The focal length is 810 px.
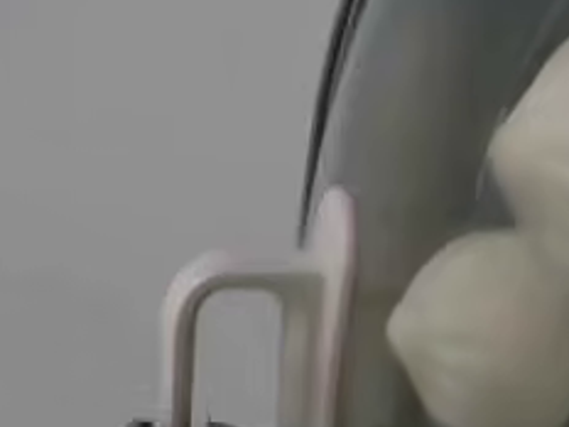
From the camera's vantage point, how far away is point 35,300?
0.537 metres

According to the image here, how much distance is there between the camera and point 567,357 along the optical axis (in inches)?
10.70

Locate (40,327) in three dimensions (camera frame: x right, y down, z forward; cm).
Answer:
(-17.0, 7.9, 54.1)

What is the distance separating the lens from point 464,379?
275mm

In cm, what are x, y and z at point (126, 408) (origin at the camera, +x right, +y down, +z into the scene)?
(-11.3, 13.9, 55.9)

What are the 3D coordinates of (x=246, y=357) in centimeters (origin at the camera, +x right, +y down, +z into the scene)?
(-2.8, 10.1, 56.7)

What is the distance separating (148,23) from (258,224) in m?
0.152

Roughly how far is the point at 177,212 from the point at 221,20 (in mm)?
128

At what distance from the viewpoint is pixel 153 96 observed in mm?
529

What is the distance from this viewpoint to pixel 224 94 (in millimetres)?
536

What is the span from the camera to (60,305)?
0.541m

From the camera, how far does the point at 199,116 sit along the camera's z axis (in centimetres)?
53.6

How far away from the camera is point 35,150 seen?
1.709ft

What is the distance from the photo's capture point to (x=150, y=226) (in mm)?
542

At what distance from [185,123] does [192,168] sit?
3.0 centimetres
